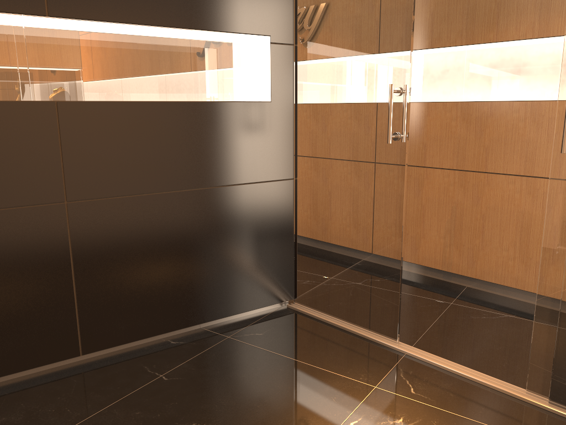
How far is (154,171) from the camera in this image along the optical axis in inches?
111

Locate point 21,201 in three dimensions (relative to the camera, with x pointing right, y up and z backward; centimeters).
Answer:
(-131, 6, -246)

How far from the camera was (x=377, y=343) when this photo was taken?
9.82 ft

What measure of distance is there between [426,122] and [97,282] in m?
2.72

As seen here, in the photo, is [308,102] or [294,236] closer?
[308,102]

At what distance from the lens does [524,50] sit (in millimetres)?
3324

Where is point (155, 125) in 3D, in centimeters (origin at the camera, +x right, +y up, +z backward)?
(-72, 49, -277)

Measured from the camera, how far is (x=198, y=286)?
3.10m

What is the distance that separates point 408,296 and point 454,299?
0.33 m

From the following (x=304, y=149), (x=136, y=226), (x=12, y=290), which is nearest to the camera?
(x=12, y=290)

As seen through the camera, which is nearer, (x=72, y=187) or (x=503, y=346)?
(x=72, y=187)

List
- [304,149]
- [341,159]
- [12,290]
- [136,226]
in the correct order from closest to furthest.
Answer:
[12,290] < [136,226] < [341,159] < [304,149]

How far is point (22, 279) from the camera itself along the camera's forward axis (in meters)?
2.52

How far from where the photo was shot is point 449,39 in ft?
12.1

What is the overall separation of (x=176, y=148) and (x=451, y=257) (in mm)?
2366

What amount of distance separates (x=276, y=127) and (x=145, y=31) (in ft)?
3.25

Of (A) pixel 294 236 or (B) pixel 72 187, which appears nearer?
(B) pixel 72 187

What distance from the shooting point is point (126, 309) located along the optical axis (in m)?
2.86

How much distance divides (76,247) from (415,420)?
6.33 feet

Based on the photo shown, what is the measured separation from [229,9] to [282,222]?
4.57ft

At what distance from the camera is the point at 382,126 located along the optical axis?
9.17 feet

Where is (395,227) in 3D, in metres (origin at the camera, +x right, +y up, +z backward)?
(0.65, -0.09, -2.83)

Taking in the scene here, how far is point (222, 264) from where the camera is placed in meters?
3.17
